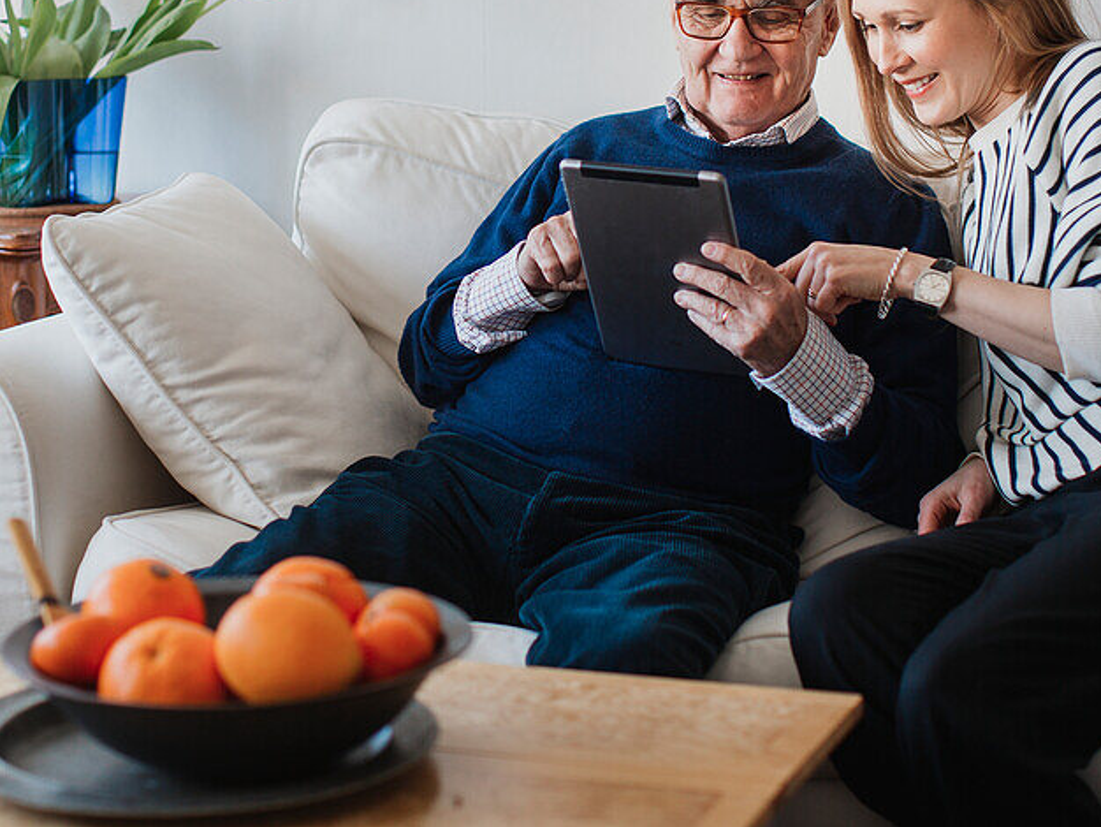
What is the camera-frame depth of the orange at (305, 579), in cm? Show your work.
Edge pixels: (261, 575), (366, 607)
Actual span across the view ≈ 6.7 cm
Span in pixels = √((366 - 261)² + (607 - 575)²) = 110 px
Focal length ≈ 1760 px
Distance = focal length · actual span / span in pixels = 1760 · 6.7 / 110 = 107.2 cm
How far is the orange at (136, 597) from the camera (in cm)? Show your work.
Edge pixels: (81, 609), (202, 596)
Actual span across the view ≈ 7.4 cm
Span in pixels = √((202 - 81)² + (609 - 596)²) = 122 px
Distance = focal length · actual span / span in pixels = 1760 · 7.4 / 122 = 106.8 cm
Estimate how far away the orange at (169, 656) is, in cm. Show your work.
Edge pixels: (96, 688), (225, 688)
Actual span across the view ≈ 7.2 cm
Span in pixels = 225 - 96 = 129 px
Distance = focal length · actual span / span in pixels = 1760 · 7.2 / 129 = 98.2 cm
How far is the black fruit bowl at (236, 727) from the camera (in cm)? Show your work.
Edge pixels: (0, 648), (469, 645)
Actual span across the view ≈ 26.5 cm
Span in pixels = √((469 - 0)² + (648 - 645)²) = 469 px
Distance = focal length · actual span / span in pixels = 1760 · 26.5 / 469 = 99.4 cm
